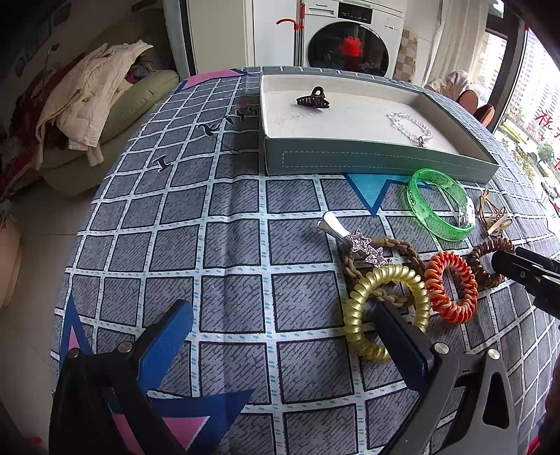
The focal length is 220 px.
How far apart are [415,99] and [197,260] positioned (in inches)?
16.73

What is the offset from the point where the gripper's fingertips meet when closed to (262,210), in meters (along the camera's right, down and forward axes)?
(-0.014, -0.055, 0.019)

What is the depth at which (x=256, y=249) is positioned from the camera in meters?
0.132

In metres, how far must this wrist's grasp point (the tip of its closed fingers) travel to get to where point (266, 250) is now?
0.030

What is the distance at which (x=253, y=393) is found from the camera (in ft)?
0.292

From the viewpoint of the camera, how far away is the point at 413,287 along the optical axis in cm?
10.7

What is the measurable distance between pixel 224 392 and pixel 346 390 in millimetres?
63

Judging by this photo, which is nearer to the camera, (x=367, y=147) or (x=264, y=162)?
(x=367, y=147)

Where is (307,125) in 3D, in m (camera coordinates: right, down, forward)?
(0.027, -0.122, 0.209)

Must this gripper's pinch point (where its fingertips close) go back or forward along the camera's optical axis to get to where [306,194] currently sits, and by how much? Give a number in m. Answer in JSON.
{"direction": "forward", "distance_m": 0.028}

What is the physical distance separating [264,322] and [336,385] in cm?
5.2

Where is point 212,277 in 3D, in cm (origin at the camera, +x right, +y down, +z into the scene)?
(-4.2, 2.3, 12.3)

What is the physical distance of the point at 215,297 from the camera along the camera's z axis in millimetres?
117

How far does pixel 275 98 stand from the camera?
255mm

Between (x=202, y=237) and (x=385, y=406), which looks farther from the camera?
(x=202, y=237)

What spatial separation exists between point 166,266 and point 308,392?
4.53 inches

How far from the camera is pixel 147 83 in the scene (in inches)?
23.63

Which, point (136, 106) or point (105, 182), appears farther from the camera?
point (136, 106)

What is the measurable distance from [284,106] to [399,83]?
0.398 metres

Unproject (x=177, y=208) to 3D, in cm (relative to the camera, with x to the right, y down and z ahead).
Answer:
(-8.2, -2.4, 15.4)

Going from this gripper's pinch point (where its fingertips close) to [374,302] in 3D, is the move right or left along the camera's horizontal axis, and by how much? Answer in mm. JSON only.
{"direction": "right", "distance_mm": 54}

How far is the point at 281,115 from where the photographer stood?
223 millimetres

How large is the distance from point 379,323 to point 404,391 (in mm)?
48

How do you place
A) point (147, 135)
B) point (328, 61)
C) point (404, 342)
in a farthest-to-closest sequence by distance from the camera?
point (328, 61) > point (147, 135) > point (404, 342)

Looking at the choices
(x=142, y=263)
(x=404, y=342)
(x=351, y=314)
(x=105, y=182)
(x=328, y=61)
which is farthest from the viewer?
(x=328, y=61)

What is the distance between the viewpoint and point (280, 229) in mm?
141

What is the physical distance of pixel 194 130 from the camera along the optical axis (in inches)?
8.66
